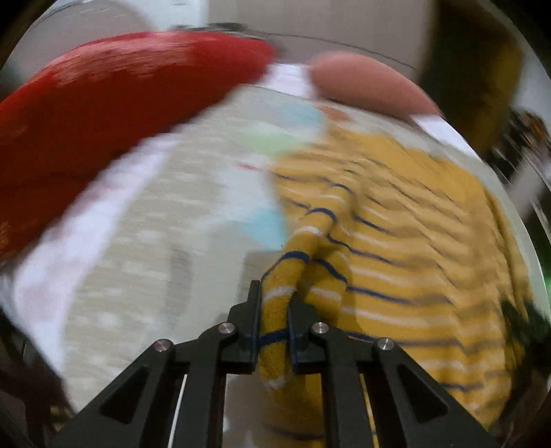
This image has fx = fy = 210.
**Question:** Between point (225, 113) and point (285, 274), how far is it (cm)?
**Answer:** 39.0 cm

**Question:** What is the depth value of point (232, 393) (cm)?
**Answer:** 10.9 cm

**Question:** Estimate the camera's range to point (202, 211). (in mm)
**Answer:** 215 mm

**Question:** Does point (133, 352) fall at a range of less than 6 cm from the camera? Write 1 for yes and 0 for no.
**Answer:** 0

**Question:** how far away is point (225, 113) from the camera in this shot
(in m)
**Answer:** 0.380 m

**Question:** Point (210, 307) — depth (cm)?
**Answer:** 15.0 cm

